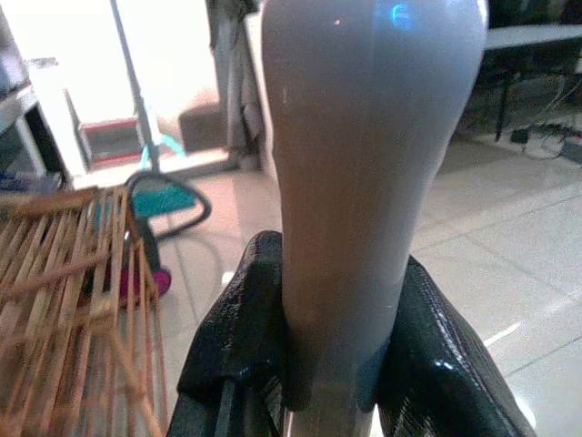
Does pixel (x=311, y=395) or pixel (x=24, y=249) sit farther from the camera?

Pixel (x=24, y=249).

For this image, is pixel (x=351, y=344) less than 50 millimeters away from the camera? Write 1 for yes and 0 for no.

0

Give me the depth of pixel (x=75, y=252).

724 millimeters.

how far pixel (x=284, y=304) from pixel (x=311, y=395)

20 millimeters.

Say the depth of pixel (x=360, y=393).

69 millimeters.

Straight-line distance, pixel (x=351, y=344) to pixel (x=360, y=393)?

14 millimeters.

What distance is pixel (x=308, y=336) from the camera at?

62 millimeters.

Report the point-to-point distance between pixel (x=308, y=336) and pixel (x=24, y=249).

881 millimeters.

